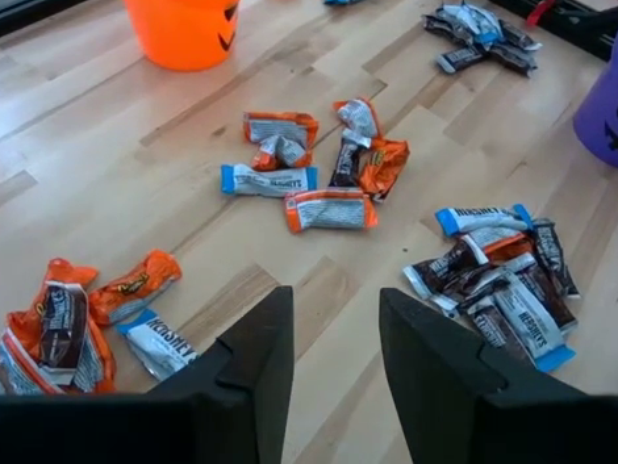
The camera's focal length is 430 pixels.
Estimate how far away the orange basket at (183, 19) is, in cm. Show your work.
Real size ≈ 10.7 cm
Opposite edges: (134, 30), (234, 30)
Size in the image = 234 - 134 = 100 px
Distance = focal length · real size / size in the image = 430 · 10.7 / 100 = 46.0 cm
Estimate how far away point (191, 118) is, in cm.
45.0
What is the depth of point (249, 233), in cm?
38.7
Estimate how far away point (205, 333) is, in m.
0.336
